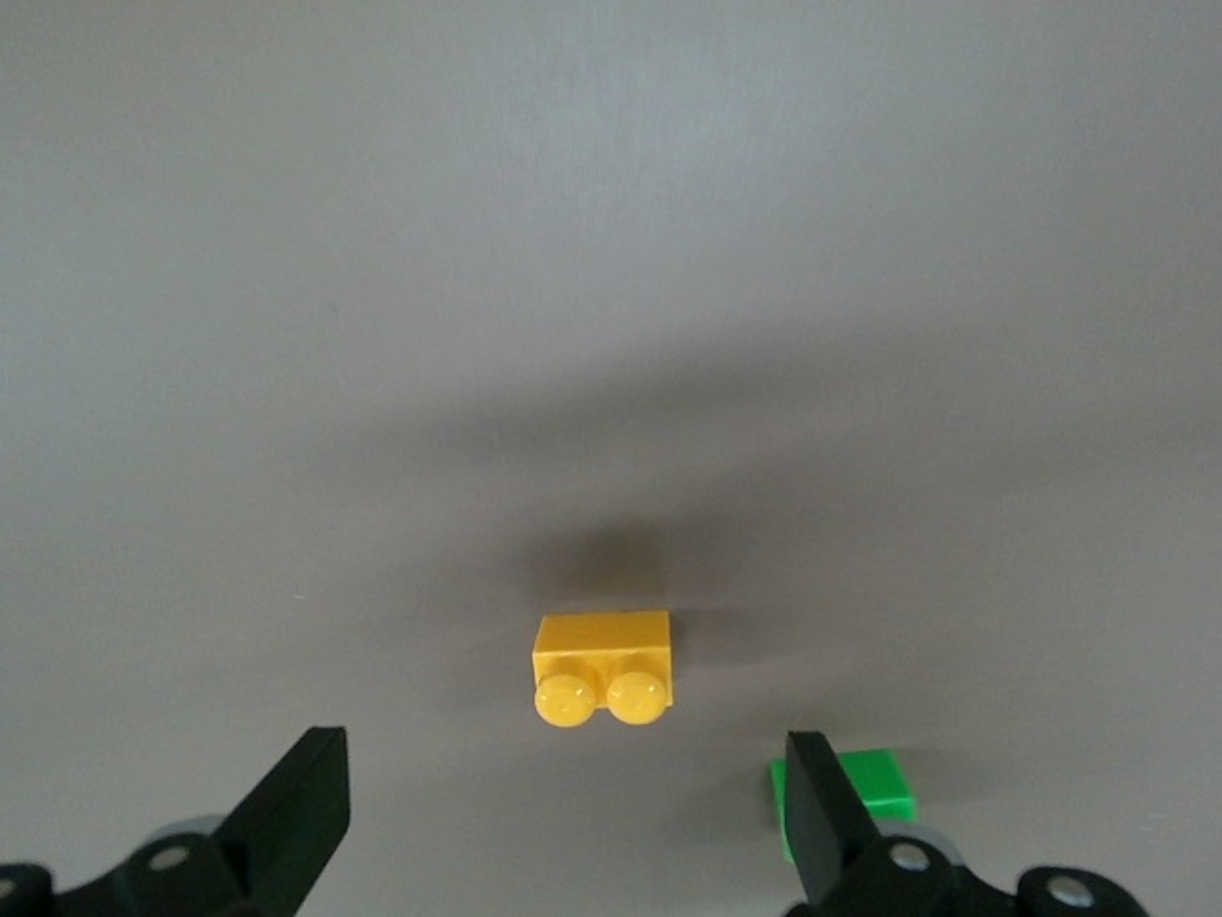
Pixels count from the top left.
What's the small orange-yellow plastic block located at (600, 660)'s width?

5.9 cm

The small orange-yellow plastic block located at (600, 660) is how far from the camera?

32.2 cm

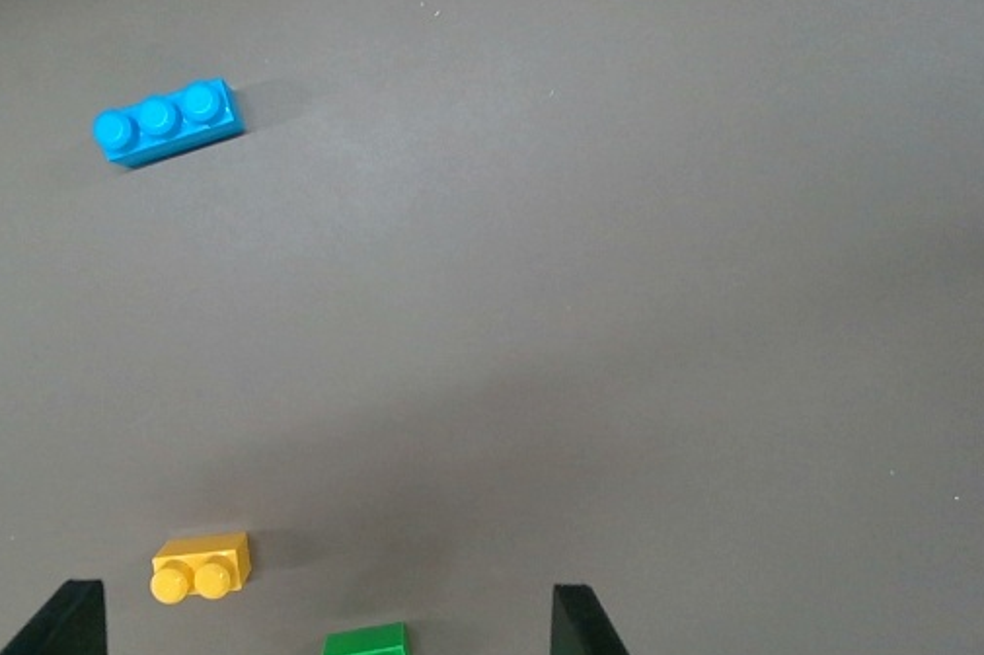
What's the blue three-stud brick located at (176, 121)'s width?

4.3 cm

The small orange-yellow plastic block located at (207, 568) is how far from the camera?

53.1 cm

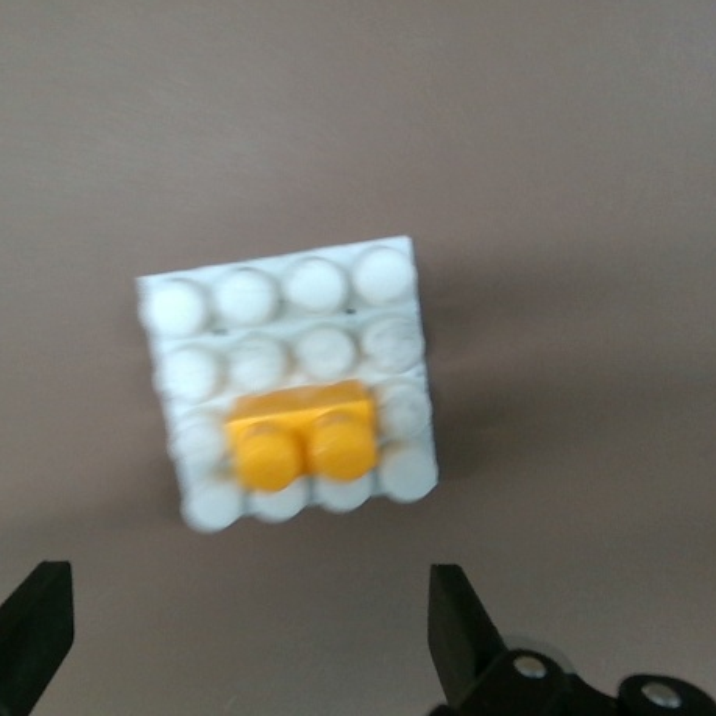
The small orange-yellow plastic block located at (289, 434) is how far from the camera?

25.3 cm

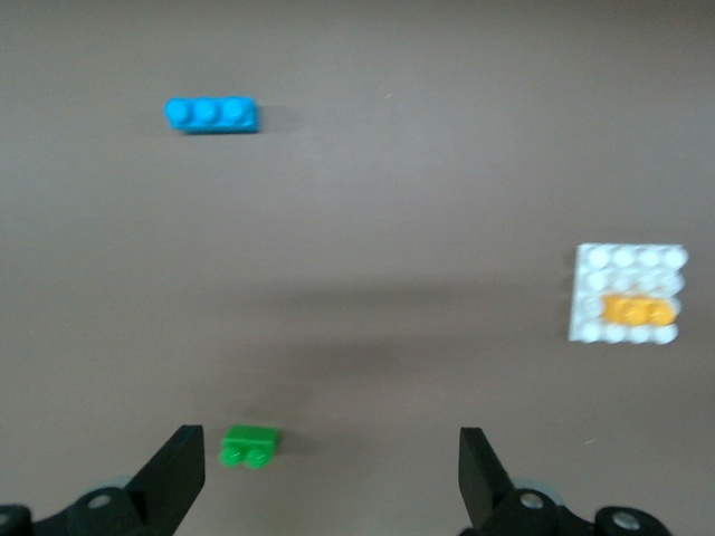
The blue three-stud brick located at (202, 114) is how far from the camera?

49.0 cm

